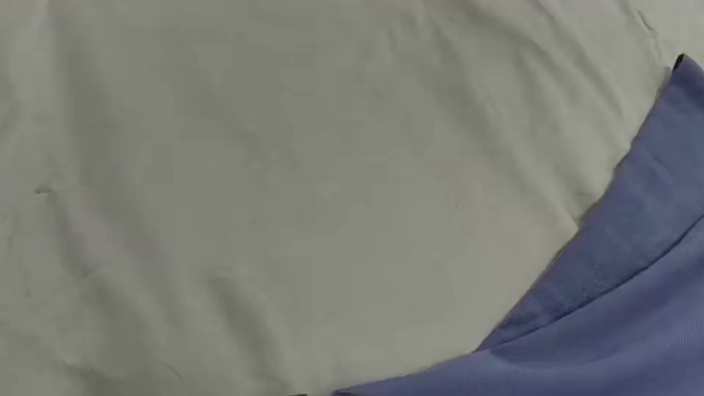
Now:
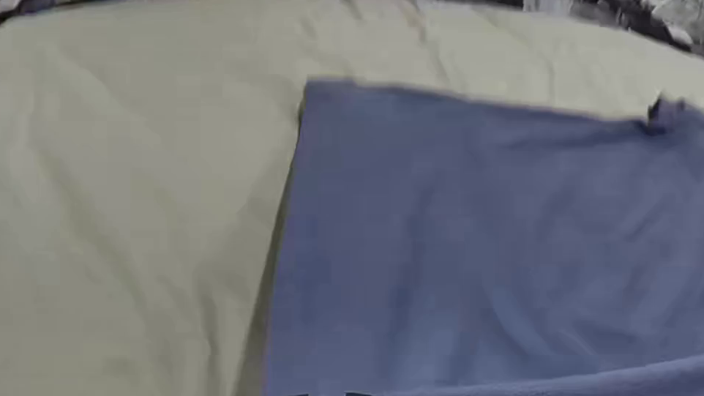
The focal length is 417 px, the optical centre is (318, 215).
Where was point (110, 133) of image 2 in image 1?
[166, 9]
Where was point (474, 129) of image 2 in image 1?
[675, 97]
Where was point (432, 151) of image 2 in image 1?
[638, 119]
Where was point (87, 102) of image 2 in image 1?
out of view
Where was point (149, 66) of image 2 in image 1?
out of view
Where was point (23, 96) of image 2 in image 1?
out of view
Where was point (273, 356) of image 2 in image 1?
out of view
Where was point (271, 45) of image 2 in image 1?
out of view
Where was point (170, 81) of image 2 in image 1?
out of view
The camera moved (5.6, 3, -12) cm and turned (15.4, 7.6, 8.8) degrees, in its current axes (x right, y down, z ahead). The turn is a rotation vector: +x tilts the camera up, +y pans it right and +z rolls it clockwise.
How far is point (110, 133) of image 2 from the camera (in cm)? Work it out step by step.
In image 1: (166, 9)
Lens distortion: too large to triangulate
Depth by eye ≈ 35.2 cm
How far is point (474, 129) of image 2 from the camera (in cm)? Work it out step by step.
In image 1: (675, 97)
Lens distortion: too large to triangulate
Depth by eye ≈ 38.8 cm
